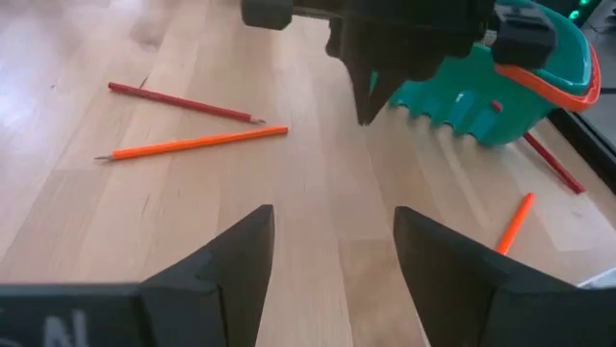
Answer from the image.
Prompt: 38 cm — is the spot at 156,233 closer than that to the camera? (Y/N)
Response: Y

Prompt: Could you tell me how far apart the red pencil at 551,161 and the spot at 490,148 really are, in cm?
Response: About 6.2 cm apart.

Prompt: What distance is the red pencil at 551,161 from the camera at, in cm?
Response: The red pencil at 551,161 sits about 32.3 cm away.

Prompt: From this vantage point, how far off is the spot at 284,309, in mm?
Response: Its depth is about 211 mm.

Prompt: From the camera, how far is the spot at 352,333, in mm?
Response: Its depth is about 206 mm.

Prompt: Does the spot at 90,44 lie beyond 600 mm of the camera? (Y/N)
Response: N

